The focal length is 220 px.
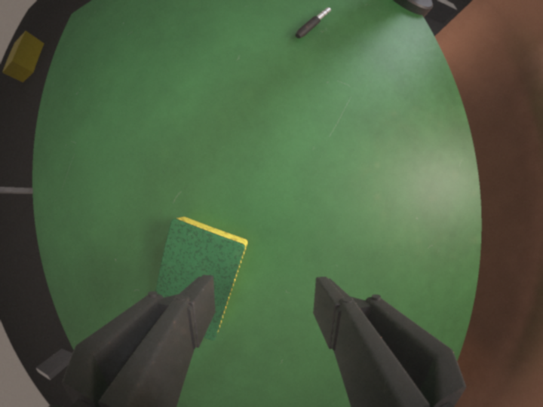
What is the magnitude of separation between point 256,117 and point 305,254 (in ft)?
0.42

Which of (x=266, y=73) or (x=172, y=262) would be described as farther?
(x=266, y=73)

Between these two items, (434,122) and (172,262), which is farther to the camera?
(434,122)

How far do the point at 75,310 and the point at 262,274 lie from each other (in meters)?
0.27

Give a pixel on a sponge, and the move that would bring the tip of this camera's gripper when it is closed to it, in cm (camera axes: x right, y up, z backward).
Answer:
(198, 258), offset (-5.2, 1.5, -3.3)

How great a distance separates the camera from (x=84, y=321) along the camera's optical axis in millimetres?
181

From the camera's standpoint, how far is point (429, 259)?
0.614 ft

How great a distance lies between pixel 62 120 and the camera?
6.92 inches

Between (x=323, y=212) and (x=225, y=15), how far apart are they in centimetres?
24.5

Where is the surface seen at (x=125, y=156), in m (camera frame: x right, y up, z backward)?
(-0.147, 0.047, -0.179)

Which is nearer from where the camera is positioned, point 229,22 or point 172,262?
point 172,262

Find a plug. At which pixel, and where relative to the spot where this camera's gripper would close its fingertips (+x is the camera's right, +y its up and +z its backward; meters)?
(311, 23), offset (0.047, 0.249, -0.045)

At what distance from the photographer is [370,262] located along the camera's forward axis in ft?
0.61

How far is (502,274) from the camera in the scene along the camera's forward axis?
0.31 m

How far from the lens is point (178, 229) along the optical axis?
15.8cm

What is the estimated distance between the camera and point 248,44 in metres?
0.18

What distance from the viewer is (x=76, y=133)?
0.580 feet

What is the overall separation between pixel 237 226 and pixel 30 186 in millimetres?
2097

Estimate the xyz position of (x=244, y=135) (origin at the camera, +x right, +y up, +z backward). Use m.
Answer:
(-0.023, 0.060, -0.181)
